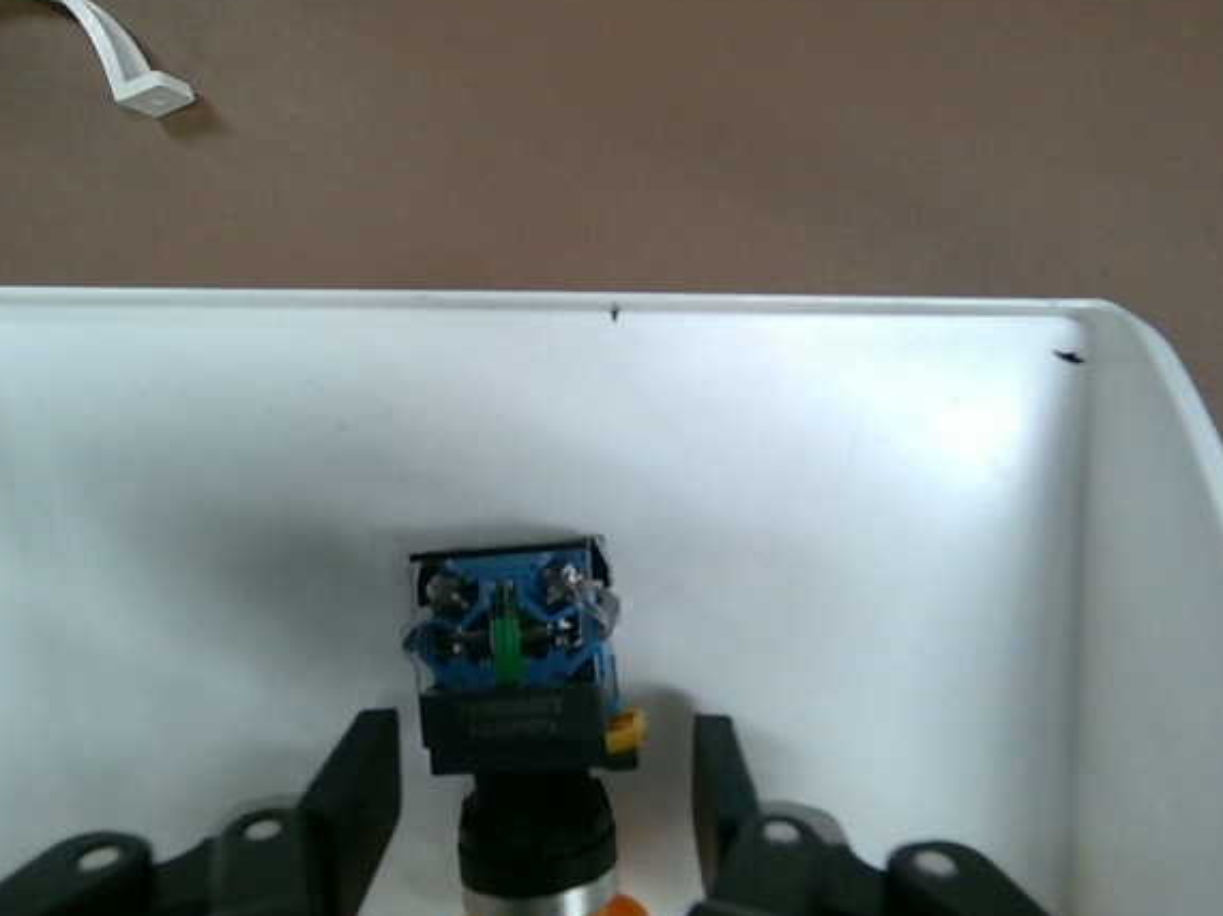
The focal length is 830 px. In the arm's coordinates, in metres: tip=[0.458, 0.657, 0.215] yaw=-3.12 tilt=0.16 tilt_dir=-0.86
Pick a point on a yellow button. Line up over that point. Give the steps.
Yellow button: at (513, 685)
Where the gripper would land: (549, 753)
Error right in the picture ≈ -0.004 m
Error up in the picture ≈ 0.018 m
Picture right, in the arm's axes = (cos(yaw), sin(yaw)) = (cos(-3.12), sin(-3.12)) = (-1.000, -0.022)
Picture up, in the arm's axes = (-sin(yaw), cos(yaw)) = (0.022, -1.000)
Move = error right × picture right + error up × picture up = -0.004 × (-1.000, -0.022) + 0.018 × (0.022, -1.000) = (0.004, -0.018) m
Target = tip + move = (0.458, 0.657) + (0.004, -0.018) = (0.462, 0.639) m
Length of the move = √(0.004² + (-0.018)²) = 0.018 m
Lined up already (within 0.02 m)? 0.018 < 0.02, so yes
